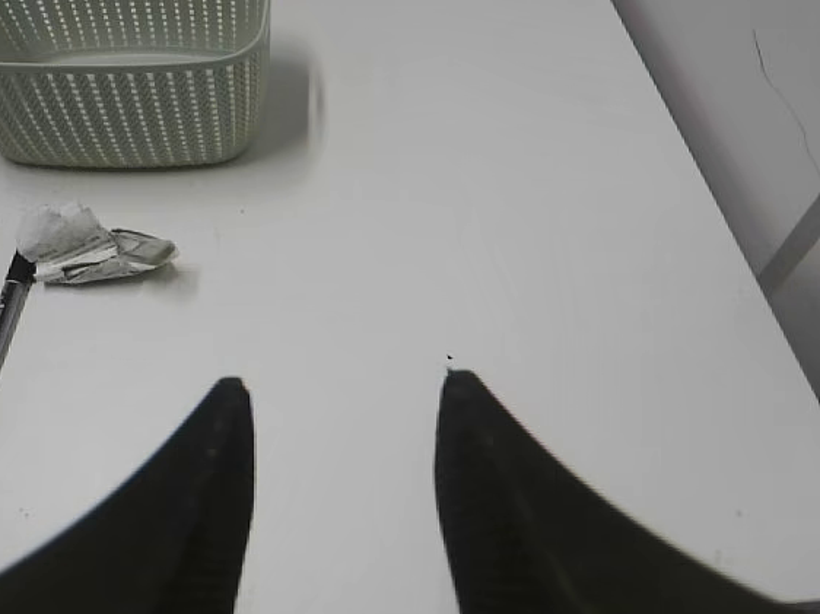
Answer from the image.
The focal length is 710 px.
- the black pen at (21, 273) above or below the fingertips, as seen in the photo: above
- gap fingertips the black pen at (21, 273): 0.34 m
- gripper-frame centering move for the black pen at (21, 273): left 0.18 m, down 0.09 m
